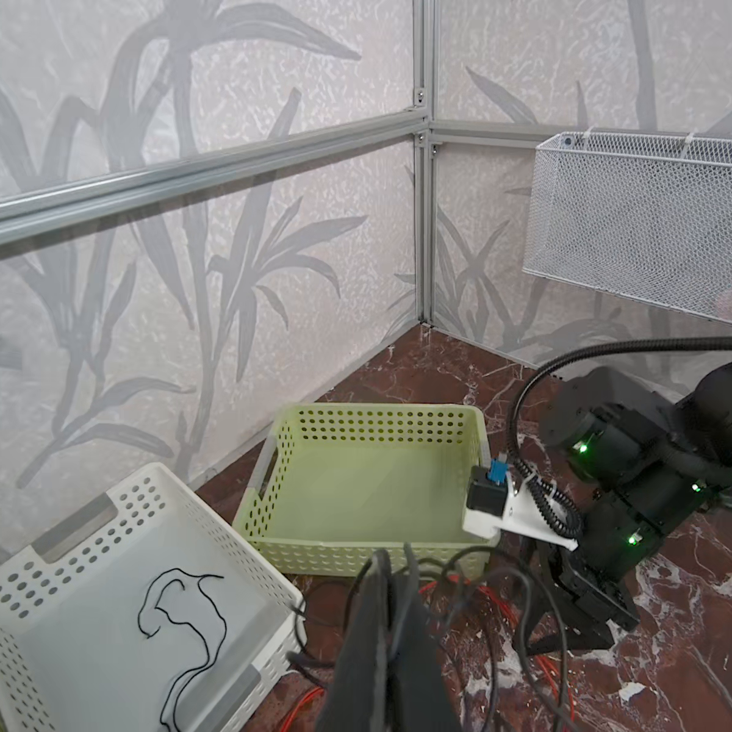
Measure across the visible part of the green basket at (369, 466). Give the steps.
True span: about 21.5 cm
Opposite edges: (363, 404), (363, 563)
Span in the image = 563 - 404 = 159 px
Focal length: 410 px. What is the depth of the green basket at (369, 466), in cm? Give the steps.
Depth = focal length * true span / span in the image = 410 * 21.5 / 159 = 55.4 cm
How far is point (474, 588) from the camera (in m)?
0.470
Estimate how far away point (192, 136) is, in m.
0.489
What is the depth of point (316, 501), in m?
0.572
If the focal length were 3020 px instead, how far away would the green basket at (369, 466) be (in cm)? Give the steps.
Depth = focal length * true span / span in the image = 3020 * 21.5 / 159 = 408.4 cm
